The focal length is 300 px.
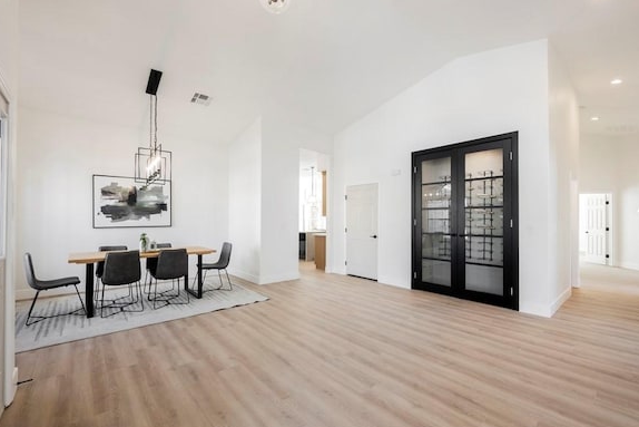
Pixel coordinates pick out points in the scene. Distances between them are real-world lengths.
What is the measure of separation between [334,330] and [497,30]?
4.53 metres

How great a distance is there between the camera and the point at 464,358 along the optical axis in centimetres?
284

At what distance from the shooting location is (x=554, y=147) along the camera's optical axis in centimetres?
436

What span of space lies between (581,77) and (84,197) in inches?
349

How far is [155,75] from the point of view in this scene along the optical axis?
4613 mm

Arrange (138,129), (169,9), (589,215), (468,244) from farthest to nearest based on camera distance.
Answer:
(589,215) → (138,129) → (468,244) → (169,9)

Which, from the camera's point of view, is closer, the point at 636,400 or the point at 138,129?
the point at 636,400

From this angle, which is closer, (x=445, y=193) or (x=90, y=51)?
(x=90, y=51)

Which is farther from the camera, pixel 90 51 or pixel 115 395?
pixel 90 51

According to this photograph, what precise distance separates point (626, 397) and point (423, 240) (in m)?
3.40

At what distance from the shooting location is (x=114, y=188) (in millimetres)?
5883

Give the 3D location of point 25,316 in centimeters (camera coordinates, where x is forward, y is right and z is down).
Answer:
(416, -397, 139)

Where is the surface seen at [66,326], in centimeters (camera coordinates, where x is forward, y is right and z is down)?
(379, -312, 139)

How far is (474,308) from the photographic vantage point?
4.42 metres

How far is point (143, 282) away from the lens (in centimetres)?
608

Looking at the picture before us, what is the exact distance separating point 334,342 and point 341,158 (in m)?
4.82

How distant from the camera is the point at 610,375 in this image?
2.51m

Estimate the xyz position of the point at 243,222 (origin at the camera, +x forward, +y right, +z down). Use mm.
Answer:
(6712, -1669, 202)

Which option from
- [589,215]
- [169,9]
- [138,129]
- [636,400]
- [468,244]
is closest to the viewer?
[636,400]

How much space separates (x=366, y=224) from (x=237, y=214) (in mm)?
2925

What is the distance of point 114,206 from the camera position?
19.3 feet

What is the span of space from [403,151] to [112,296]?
5810 mm

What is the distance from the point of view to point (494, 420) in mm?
1942
